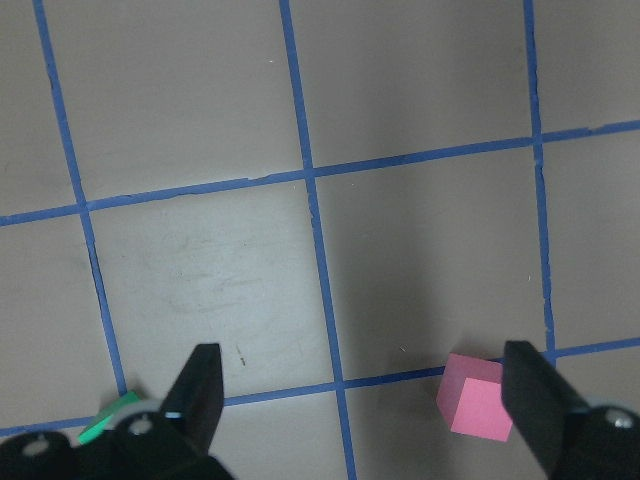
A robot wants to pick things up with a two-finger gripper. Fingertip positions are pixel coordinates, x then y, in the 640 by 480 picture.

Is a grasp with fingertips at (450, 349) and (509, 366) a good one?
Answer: No

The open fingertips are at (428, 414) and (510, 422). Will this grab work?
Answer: Yes

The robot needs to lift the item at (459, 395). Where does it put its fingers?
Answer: [[437, 384], [511, 413]]

